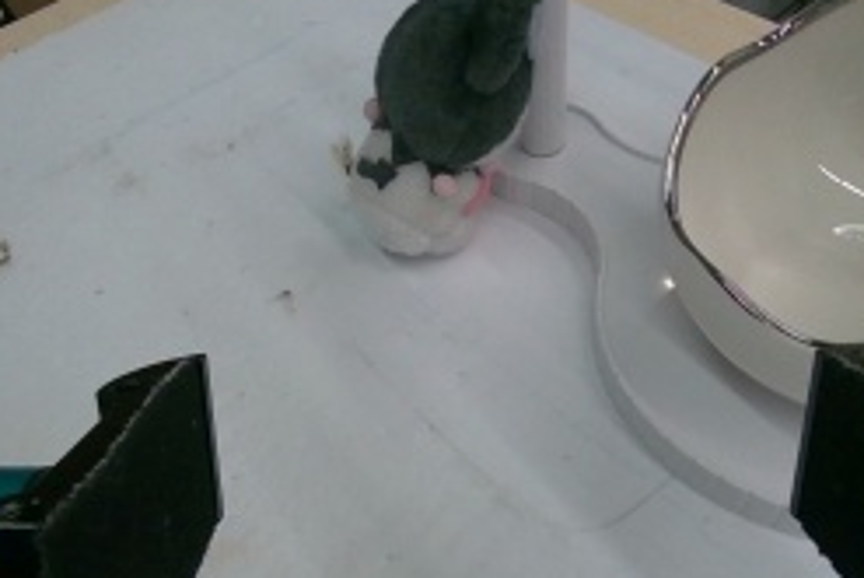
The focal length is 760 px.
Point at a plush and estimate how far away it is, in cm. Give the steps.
Position in the image: (456, 68)
Edge pixels: (376, 80), (518, 118)
Size in pixels = sqrt((518 - 376)**2 + (118 - 80)**2) = 147 px
Actual size ~ 5.3 cm
Distance from the camera = focal length * actual size / size in pixels = 760 * 5.3 / 147 = 27.4 cm
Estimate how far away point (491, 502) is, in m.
0.26
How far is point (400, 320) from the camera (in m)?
0.31
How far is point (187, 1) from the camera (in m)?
0.49
